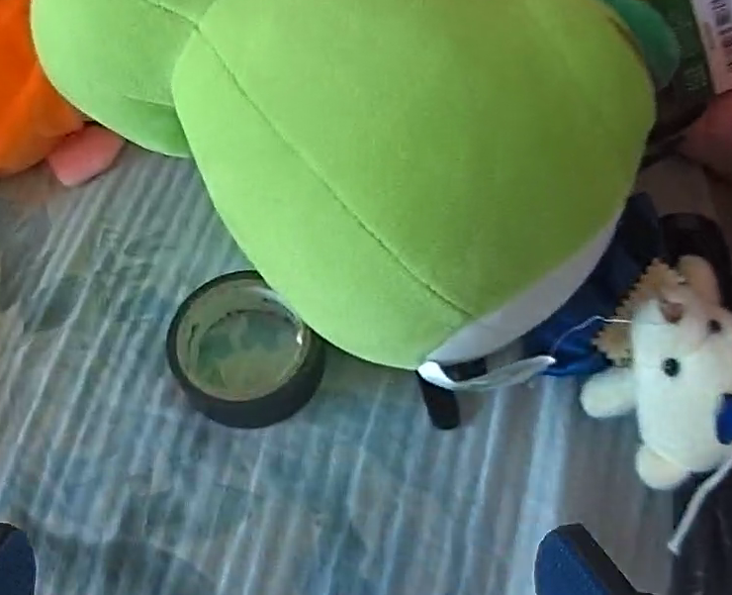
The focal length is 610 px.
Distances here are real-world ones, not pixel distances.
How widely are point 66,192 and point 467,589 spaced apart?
0.787ft

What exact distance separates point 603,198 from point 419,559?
120 millimetres

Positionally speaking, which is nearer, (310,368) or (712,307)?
(712,307)

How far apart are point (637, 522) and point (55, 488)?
0.203 m

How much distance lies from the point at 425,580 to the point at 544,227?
0.370 ft

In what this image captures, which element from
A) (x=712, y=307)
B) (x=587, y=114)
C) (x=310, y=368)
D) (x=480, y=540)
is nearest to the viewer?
(x=587, y=114)

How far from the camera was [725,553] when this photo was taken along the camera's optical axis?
152mm

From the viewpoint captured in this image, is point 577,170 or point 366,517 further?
point 366,517

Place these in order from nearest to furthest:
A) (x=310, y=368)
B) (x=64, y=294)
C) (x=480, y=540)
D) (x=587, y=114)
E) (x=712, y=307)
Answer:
(x=587, y=114) → (x=712, y=307) → (x=480, y=540) → (x=310, y=368) → (x=64, y=294)

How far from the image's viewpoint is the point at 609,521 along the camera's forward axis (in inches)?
7.21

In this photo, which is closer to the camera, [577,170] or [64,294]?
[577,170]

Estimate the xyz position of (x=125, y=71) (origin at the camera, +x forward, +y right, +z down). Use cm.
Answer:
(15.8, -6.7, -6.7)

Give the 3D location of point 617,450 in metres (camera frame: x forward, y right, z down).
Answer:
(0.196, 0.089, 0.051)

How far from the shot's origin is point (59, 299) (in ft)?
0.757

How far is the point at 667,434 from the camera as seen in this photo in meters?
0.156

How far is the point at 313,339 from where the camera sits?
0.666ft

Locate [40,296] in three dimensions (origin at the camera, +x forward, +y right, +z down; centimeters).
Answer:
(23.2, -13.6, -0.2)

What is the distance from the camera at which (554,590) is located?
0.103m

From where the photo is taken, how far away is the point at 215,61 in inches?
5.44

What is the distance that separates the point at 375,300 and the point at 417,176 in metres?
0.032

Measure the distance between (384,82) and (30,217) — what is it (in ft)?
0.678

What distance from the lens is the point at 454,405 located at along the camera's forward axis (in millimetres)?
202

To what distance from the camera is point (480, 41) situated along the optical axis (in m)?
0.126
